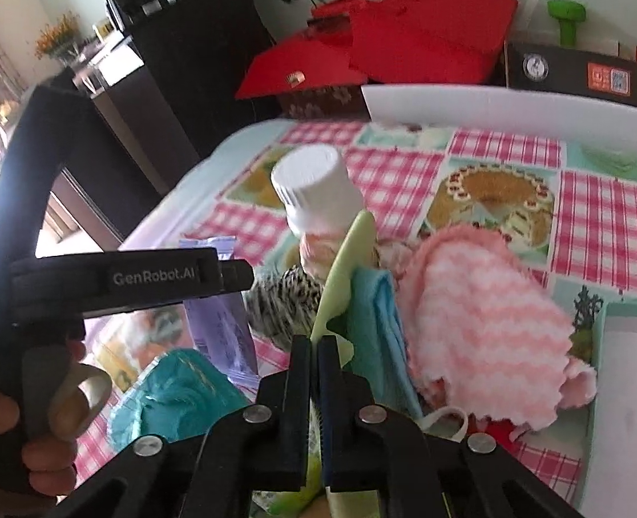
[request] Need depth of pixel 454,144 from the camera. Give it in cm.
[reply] 34.8
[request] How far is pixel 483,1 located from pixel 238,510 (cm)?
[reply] 63.7
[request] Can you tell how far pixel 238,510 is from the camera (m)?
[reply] 0.051
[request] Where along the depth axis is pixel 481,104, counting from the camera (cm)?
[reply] 37.3
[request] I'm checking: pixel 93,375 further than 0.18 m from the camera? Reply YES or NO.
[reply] NO
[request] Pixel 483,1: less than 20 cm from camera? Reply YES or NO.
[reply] NO
